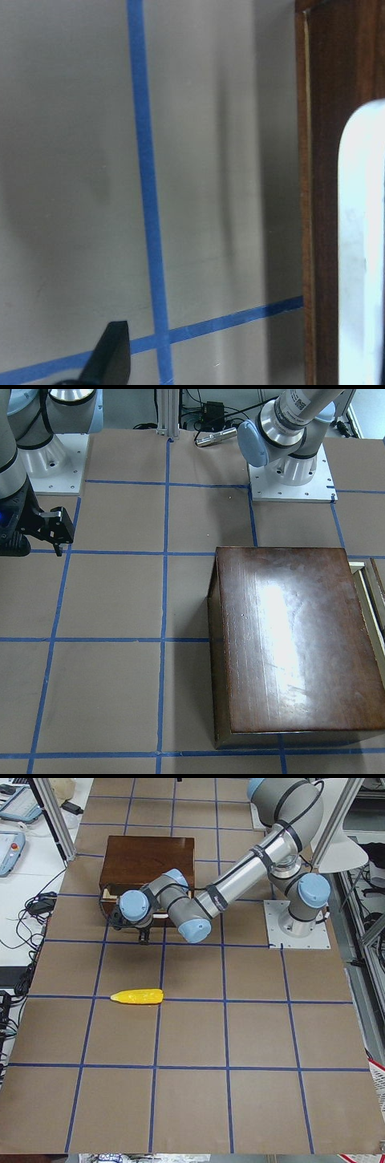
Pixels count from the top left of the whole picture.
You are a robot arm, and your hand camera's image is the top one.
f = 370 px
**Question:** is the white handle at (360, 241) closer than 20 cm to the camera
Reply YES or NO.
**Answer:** YES

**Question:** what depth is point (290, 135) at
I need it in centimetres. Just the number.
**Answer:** 28.0

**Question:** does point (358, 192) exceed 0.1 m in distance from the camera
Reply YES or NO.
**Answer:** YES

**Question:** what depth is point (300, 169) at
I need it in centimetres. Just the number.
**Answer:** 28.4

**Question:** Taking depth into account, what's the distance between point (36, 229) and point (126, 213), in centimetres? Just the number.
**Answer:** 5.3

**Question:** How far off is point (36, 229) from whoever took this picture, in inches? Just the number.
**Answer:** 8.7

